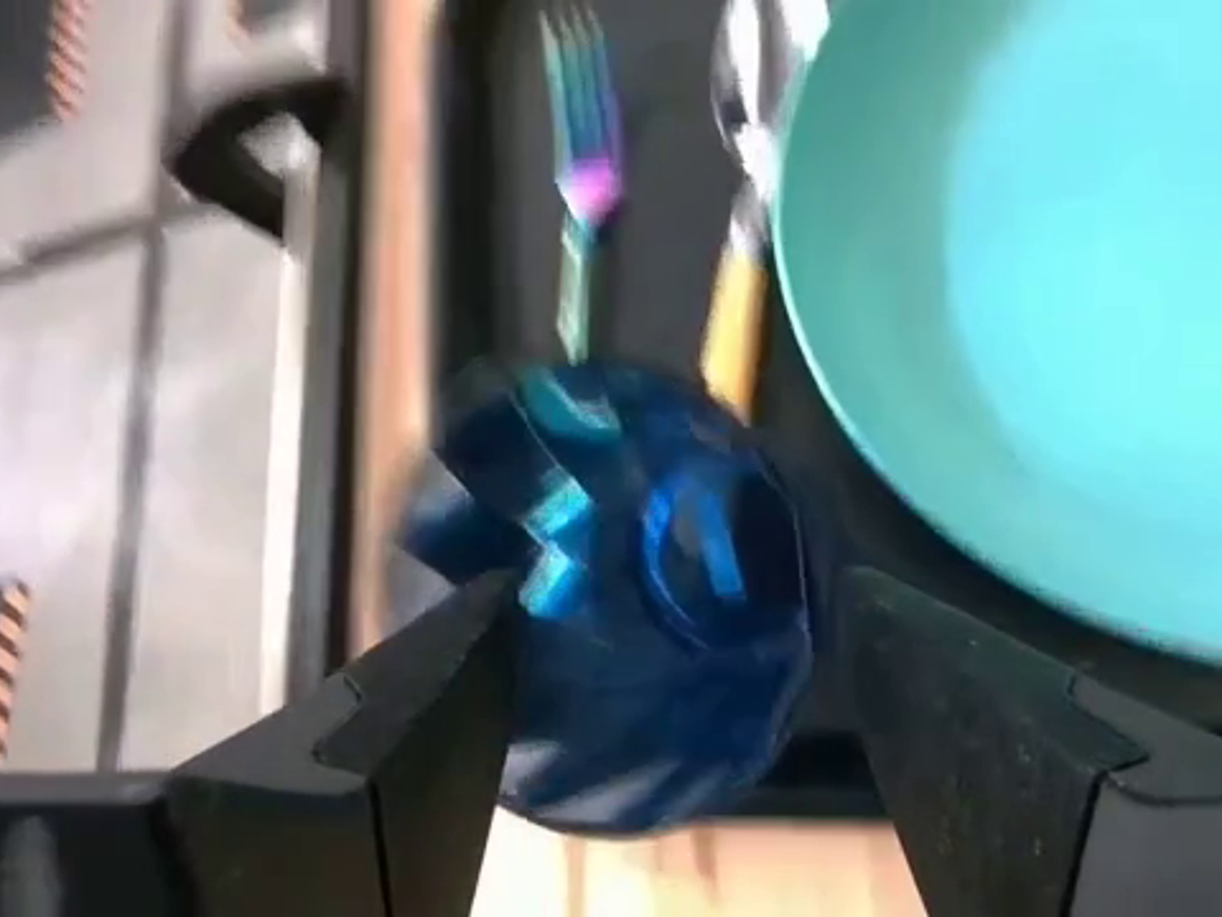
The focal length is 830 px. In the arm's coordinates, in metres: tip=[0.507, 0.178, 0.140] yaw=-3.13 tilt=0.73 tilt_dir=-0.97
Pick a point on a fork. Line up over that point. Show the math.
Fork: at (589, 166)
Where the gripper would land: (738, 616)
Error right in the picture ≈ -0.085 m
Error up in the picture ≈ 0.167 m
Picture right, in the arm's axes = (cos(yaw), sin(yaw)) = (cos(-3.13), sin(-3.13)) = (-1.000, -0.012)
Picture up, in the arm's axes = (-sin(yaw), cos(yaw)) = (0.012, -1.000)
Move = error right * picture right + error up * picture up = -0.085 * (-1.000, -0.012) + 0.167 * (0.012, -1.000) = (0.087, -0.166) m
New position = tip + move = (0.507, 0.178) + (0.087, -0.166) = (0.594, 0.012) m
Distance to move = sqrt(0.087^2 + (-0.166)^2) = 0.187 m
Lined up to begin with (within 0.02 m)? 0.187 >= 0.02, so no
